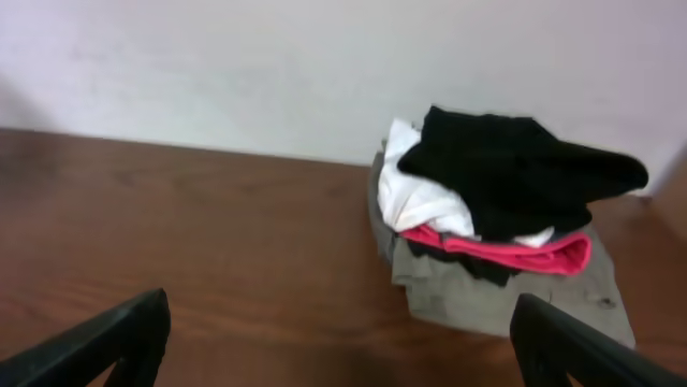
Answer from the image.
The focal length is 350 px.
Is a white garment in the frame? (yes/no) yes
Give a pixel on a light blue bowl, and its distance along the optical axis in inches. not visible
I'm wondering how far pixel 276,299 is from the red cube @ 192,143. not in frame
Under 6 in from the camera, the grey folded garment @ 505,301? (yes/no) no
